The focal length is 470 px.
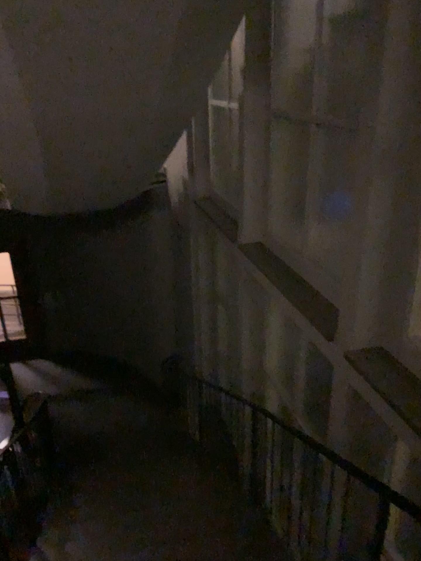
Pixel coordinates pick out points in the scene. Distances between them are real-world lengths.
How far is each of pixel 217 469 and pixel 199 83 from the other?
3.35m

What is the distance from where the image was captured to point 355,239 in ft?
6.95

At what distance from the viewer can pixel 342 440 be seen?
2480 millimetres

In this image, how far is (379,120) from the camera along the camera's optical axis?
1.87 meters

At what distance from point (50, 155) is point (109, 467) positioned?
3.09 m

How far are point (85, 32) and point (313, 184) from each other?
149 cm

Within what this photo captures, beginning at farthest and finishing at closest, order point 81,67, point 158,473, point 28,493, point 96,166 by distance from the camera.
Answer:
point 158,473
point 96,166
point 28,493
point 81,67

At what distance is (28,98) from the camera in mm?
2678

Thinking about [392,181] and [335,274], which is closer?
[392,181]

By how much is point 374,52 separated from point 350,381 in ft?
4.78

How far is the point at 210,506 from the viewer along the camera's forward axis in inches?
142

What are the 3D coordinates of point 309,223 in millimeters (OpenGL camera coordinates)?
(624, 319, -2928)

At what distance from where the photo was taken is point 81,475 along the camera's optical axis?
14.9 ft

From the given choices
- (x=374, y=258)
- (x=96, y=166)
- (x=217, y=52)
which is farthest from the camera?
(x=96, y=166)

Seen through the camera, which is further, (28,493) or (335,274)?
(28,493)

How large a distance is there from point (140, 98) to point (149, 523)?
115 inches

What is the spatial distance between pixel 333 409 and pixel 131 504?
85.3 inches

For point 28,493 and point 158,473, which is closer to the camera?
point 28,493

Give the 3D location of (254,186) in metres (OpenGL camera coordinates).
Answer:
(0.34, 0.67, -3.53)

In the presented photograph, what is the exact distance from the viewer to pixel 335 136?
2254mm

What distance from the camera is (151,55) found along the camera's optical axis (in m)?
2.43

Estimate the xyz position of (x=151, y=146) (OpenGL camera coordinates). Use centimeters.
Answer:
(-49, 106, -390)

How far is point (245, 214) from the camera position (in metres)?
3.63
